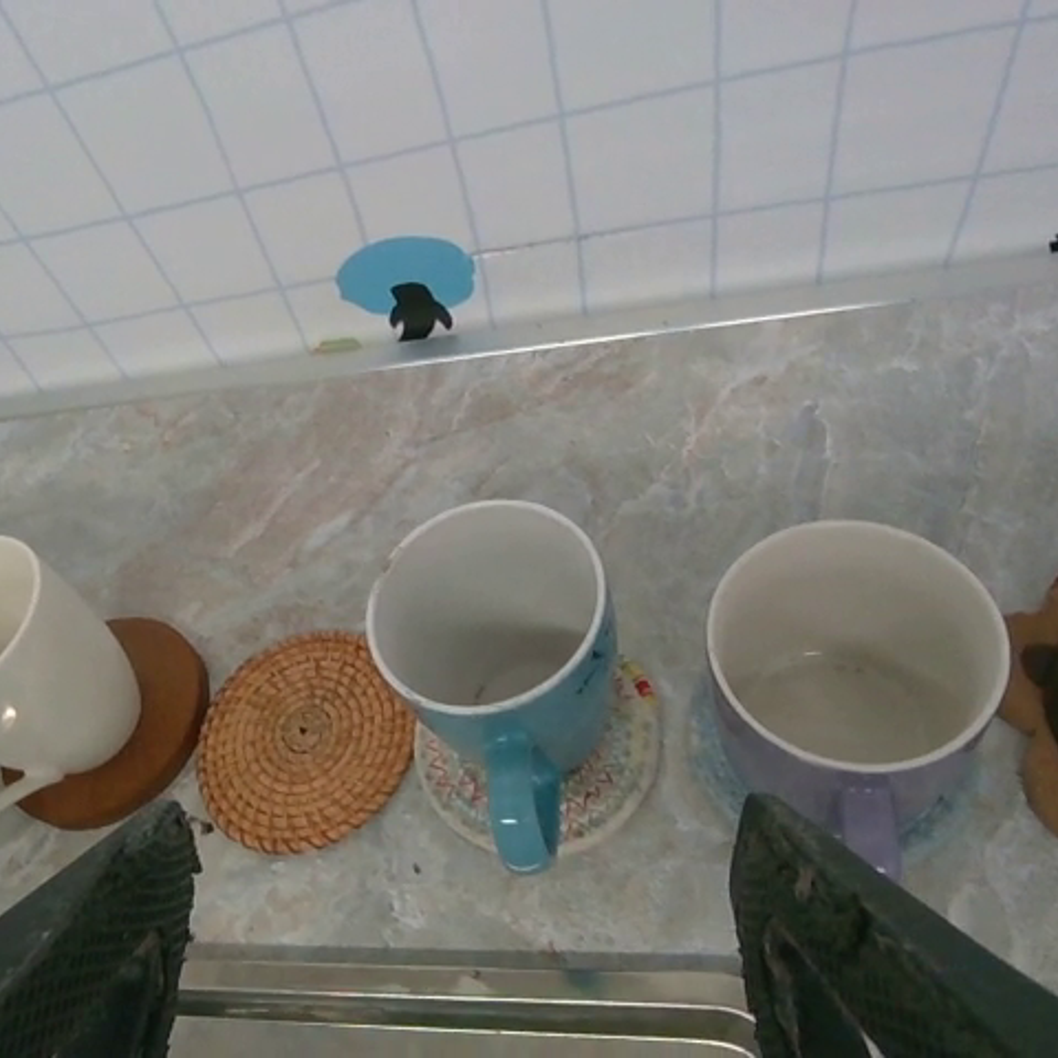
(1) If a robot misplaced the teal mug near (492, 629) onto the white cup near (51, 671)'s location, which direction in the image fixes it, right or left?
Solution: right
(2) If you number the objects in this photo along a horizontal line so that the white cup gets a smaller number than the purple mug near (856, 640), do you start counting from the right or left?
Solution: left
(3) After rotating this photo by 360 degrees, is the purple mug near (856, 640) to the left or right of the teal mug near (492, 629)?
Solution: right
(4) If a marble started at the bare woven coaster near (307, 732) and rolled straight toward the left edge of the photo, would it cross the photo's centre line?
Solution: no
